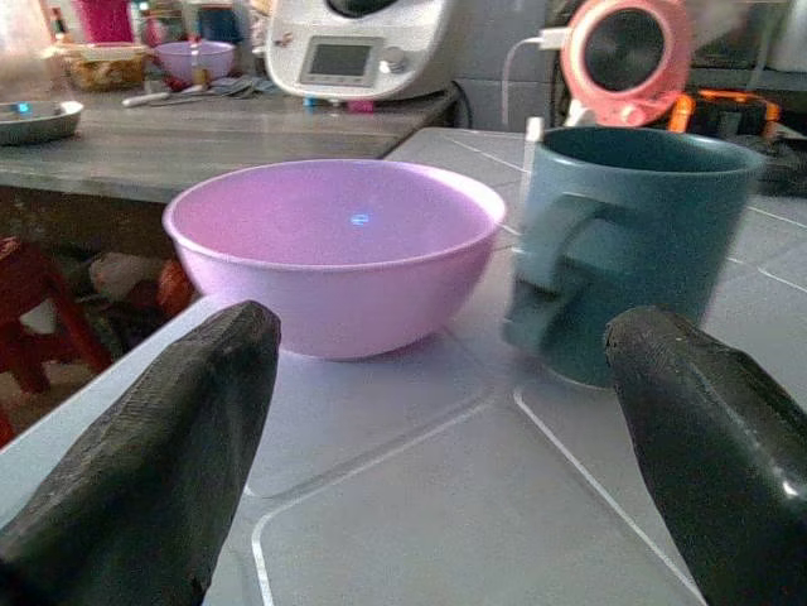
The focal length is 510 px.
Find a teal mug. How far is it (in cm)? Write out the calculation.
Location: (634, 208)
Edge pixels: (521, 235), (717, 275)
Apparent size = √((717 − 521)² + (275 − 235)²) = 200 px
True size ≈ 6.8 cm
Depth = focal length × true size ÷ apparent size = 510 × 6.8 ÷ 200 = 17.3 cm
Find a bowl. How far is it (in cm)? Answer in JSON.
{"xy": [217, 56], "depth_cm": 93.4}
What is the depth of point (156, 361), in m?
0.072
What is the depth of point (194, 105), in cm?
78.9
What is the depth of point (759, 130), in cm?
51.9
